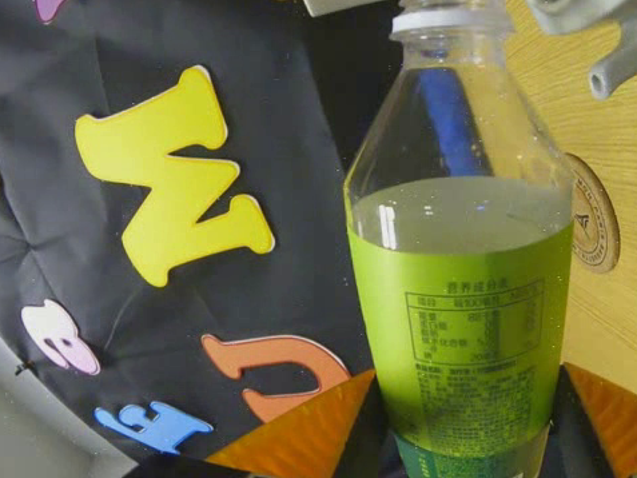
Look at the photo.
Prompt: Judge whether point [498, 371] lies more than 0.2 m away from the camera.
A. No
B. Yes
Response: A

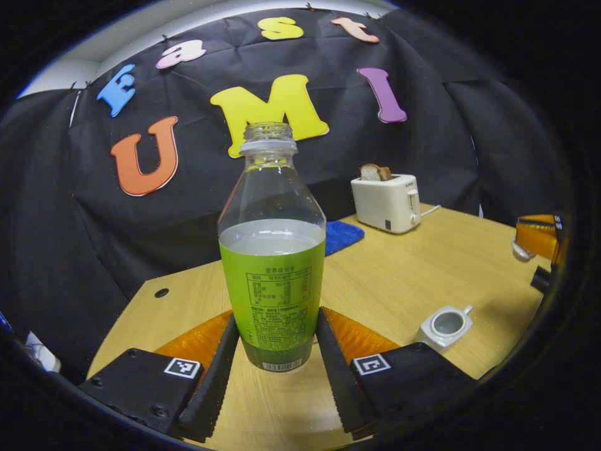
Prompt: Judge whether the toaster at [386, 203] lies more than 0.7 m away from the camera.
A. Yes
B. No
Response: B

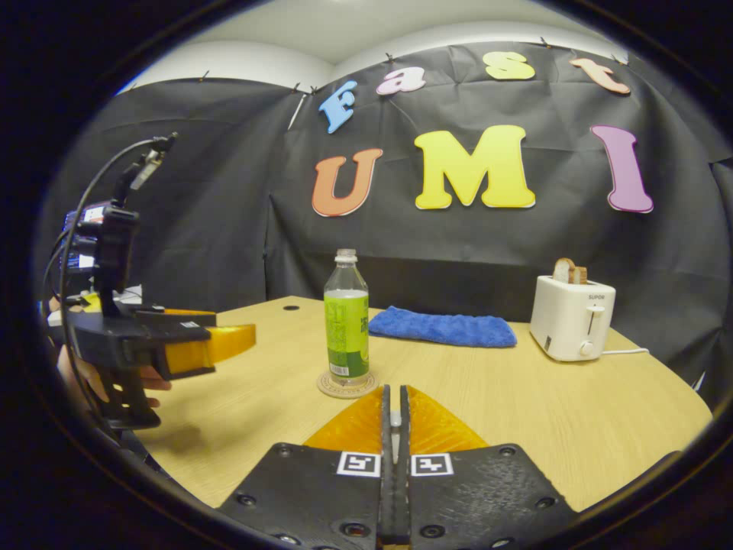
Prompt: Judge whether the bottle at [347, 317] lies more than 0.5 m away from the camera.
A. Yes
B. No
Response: B

